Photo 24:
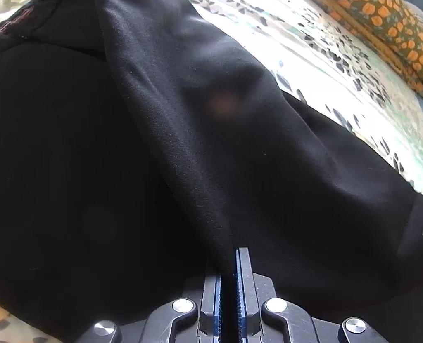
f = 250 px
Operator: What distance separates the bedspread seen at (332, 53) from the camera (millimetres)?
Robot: 510 millimeters
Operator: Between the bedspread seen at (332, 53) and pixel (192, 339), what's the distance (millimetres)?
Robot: 631 millimeters
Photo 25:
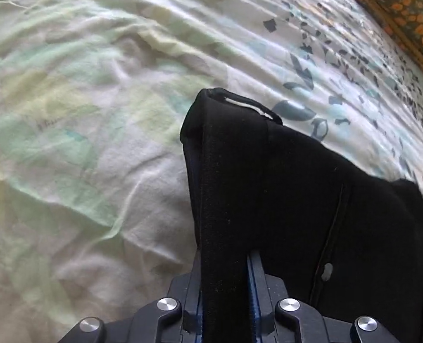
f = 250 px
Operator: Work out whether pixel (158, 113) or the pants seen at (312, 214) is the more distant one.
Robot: pixel (158, 113)
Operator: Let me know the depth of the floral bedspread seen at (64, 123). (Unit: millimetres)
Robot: 144 millimeters
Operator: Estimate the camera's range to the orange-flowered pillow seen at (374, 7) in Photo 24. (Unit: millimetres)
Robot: 680 millimeters
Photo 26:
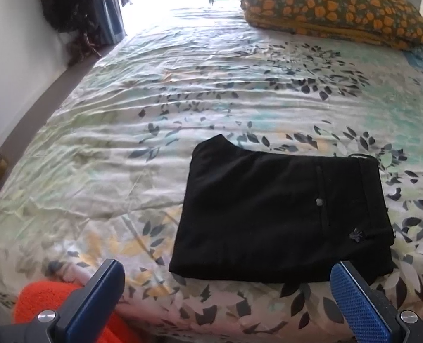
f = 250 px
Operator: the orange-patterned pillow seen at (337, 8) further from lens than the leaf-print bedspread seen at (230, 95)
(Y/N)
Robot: Y
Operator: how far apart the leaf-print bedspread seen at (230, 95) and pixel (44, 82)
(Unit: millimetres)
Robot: 2214 millimeters
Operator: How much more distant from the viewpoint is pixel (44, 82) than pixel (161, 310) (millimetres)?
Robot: 1652 millimeters
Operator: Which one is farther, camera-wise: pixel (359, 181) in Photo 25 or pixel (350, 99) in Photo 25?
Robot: pixel (350, 99) in Photo 25
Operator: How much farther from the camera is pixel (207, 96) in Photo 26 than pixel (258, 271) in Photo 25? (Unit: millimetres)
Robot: 569 millimeters
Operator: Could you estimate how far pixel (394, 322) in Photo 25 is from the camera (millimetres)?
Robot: 156 millimeters
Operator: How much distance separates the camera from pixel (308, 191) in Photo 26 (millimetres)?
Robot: 374 millimeters
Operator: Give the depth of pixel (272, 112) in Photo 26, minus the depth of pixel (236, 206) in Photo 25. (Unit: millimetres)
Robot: 488 millimeters
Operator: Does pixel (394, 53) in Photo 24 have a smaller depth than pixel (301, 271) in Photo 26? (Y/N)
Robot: N
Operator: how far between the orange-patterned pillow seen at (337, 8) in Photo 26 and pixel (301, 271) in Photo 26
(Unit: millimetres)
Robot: 1115 millimeters
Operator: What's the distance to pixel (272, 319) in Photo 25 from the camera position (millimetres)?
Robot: 70 millimeters
